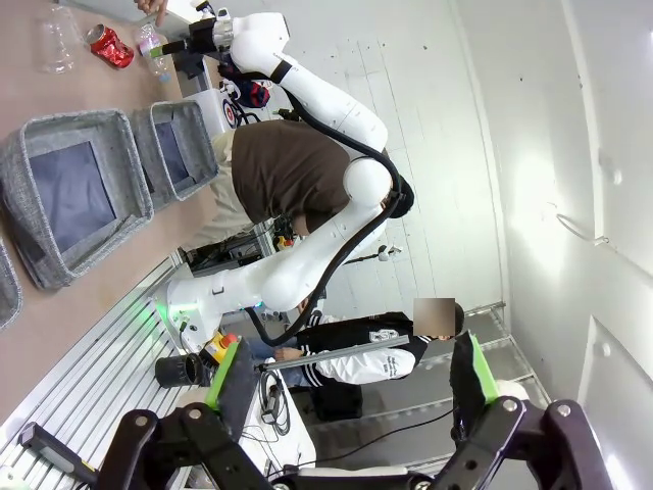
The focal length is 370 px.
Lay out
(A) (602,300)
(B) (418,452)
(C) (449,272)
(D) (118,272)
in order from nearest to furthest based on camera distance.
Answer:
1. (D) (118,272)
2. (A) (602,300)
3. (B) (418,452)
4. (C) (449,272)

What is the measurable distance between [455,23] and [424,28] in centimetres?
32.0

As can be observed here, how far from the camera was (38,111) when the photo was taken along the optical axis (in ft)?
1.42

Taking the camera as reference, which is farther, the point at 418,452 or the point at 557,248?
the point at 418,452

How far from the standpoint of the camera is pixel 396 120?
3366mm

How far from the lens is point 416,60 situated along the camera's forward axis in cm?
314.7

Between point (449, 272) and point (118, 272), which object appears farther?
point (449, 272)

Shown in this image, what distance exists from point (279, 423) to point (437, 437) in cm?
205.3

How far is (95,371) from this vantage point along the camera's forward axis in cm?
62.8

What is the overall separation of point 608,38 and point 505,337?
10.130 feet

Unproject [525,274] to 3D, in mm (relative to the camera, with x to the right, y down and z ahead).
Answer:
(1833, 221, 3127)

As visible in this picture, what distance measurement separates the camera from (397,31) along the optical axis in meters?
3.05

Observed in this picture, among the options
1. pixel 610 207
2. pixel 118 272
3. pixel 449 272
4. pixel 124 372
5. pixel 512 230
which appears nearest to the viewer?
pixel 118 272

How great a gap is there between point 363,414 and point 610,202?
2625 mm

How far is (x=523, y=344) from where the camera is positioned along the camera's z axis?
11.055 ft

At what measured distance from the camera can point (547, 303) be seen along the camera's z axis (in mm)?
2722

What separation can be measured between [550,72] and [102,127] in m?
2.36

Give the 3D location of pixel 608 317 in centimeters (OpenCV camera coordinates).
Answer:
(170.4, 41.3, 177.8)

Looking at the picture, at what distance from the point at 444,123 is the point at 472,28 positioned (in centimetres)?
99.2

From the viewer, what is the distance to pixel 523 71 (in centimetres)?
216.7

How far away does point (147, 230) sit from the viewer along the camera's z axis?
0.72 meters

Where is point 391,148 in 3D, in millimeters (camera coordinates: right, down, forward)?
(593, -987, 3461)

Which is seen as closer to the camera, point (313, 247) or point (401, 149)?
point (313, 247)
